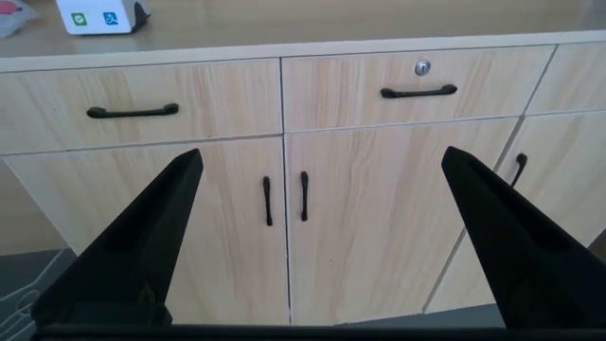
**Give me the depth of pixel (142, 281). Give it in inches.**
2.9

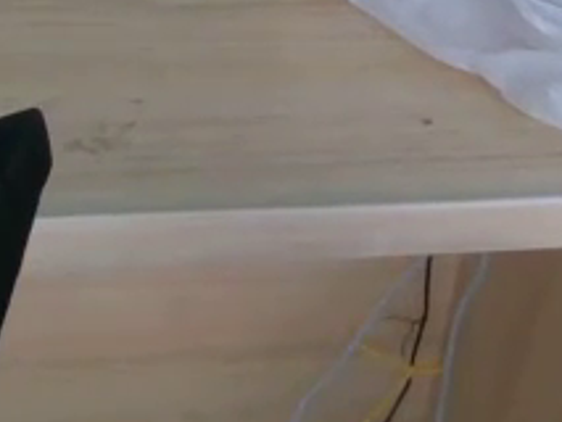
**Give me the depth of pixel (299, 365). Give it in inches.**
36.5

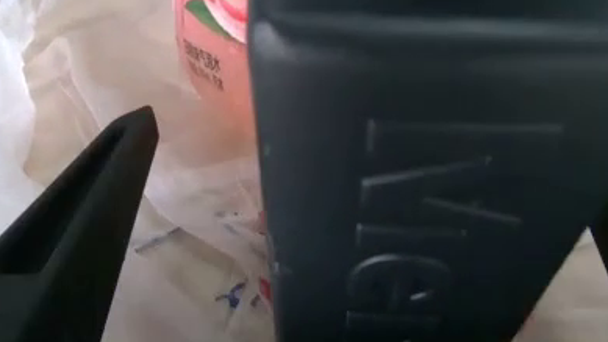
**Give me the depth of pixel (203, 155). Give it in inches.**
6.2

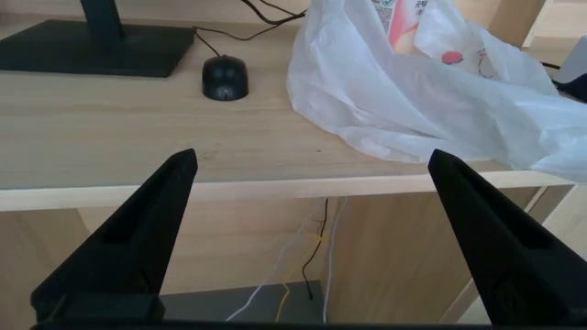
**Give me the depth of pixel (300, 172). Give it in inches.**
8.9

